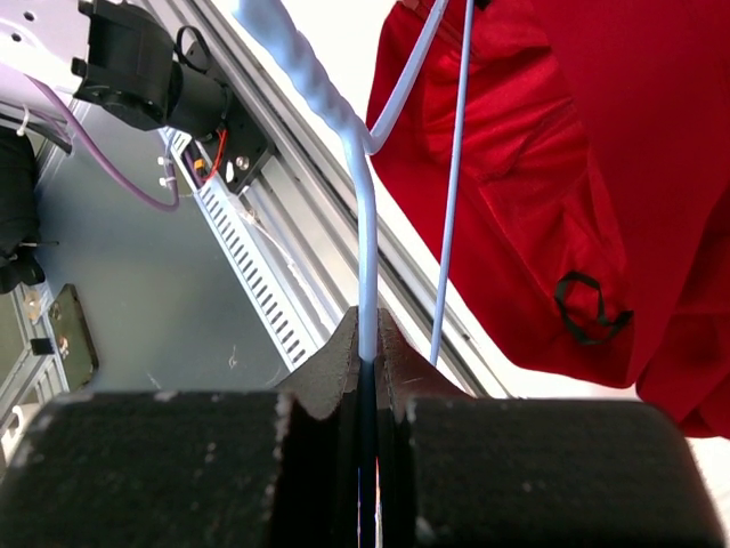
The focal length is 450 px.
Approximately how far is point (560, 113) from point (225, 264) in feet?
1.085

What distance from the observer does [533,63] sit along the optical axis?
0.830 feet

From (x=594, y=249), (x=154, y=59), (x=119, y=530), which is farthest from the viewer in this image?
(x=154, y=59)

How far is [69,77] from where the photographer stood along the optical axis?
32.6 centimetres

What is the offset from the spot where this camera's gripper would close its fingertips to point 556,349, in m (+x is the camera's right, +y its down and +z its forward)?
(0.105, 0.023, 0.099)

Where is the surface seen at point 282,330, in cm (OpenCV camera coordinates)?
(-8.0, 4.8, 40.7)

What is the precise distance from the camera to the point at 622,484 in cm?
3.1

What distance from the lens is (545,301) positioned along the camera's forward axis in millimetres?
272

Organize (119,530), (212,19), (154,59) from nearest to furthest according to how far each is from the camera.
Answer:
(119,530) → (154,59) → (212,19)

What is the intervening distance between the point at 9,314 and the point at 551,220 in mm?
776

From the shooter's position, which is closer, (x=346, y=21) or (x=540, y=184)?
(x=540, y=184)

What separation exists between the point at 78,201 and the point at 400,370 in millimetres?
637

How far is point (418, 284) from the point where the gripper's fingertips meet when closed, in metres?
0.201

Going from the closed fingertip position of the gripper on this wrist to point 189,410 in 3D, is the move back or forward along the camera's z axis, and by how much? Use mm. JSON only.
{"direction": "back", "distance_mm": 115}

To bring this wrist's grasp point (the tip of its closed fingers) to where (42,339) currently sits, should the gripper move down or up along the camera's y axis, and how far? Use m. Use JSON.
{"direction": "down", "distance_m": 0.066}

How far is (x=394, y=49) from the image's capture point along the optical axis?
0.894 ft

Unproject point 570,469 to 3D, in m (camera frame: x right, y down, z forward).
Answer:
(0.014, 0.014, 0.031)

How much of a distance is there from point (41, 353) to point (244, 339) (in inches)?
13.94

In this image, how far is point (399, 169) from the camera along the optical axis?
11.99 inches

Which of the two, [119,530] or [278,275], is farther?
[278,275]

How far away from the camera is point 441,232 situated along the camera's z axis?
29.3cm

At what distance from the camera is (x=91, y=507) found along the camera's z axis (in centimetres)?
3.0

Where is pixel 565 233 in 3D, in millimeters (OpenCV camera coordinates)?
(114, -26, 260)

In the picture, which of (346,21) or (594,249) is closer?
(594,249)

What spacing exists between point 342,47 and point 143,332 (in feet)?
1.206

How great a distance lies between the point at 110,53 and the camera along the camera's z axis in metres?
0.338

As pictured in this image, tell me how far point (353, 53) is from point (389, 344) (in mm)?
363
